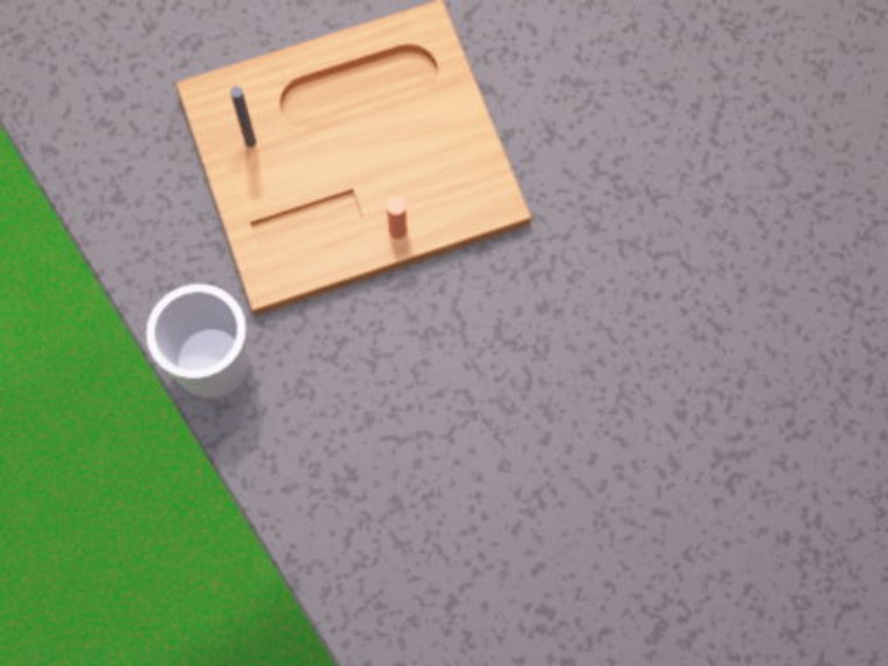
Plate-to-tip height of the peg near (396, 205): 0.03 m
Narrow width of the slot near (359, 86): 0.03 m
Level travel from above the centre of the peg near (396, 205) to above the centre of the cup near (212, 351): 0.12 m
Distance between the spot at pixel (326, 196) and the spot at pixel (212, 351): 0.10 m
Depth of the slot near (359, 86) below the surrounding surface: 0.01 m
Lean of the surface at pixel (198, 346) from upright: 89°
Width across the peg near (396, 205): 0.01 m
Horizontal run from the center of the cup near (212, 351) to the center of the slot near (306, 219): 0.09 m
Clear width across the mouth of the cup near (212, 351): 0.04 m
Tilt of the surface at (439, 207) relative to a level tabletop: 0°
